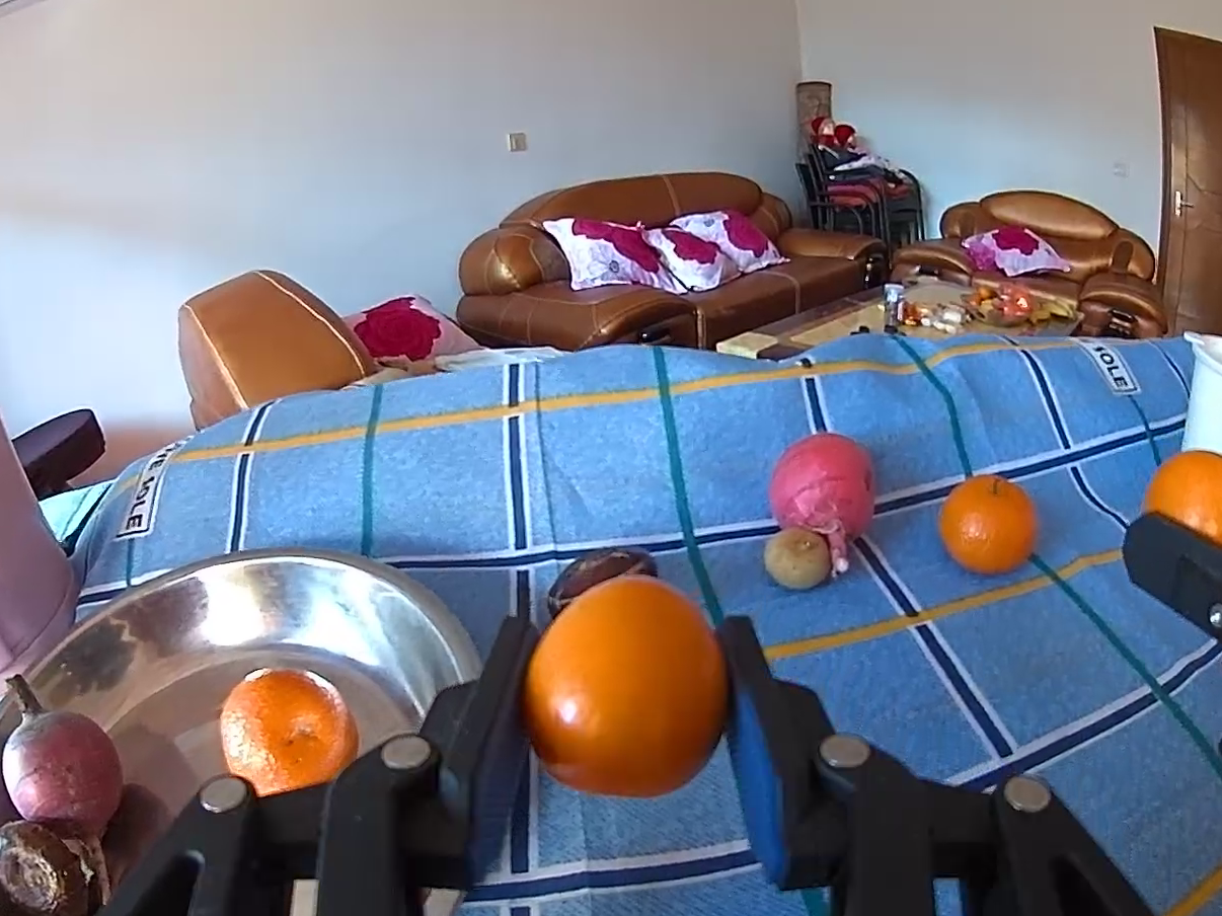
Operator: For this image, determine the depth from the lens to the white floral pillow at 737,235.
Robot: 109.1 inches.
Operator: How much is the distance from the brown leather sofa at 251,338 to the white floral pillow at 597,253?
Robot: 59.0 inches.
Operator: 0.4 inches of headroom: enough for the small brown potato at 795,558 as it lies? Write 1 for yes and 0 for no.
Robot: 0
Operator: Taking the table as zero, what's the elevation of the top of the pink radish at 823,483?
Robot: 1.9 inches.
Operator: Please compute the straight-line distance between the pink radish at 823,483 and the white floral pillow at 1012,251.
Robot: 128.5 inches.
